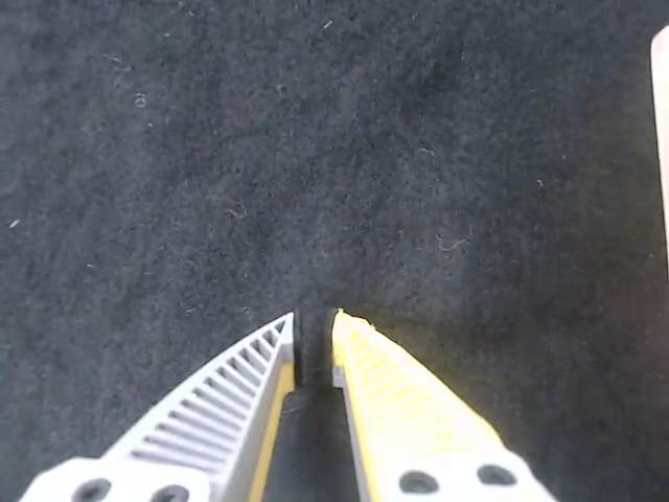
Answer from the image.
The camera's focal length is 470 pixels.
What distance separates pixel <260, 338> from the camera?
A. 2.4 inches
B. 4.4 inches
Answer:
B.
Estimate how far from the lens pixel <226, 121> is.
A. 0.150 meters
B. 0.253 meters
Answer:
A.
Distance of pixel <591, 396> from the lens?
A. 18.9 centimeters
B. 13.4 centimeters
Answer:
B.
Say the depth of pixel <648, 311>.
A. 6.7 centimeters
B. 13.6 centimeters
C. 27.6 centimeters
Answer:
B.
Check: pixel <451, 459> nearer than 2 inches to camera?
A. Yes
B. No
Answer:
B.
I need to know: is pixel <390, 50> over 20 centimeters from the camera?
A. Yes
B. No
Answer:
B.
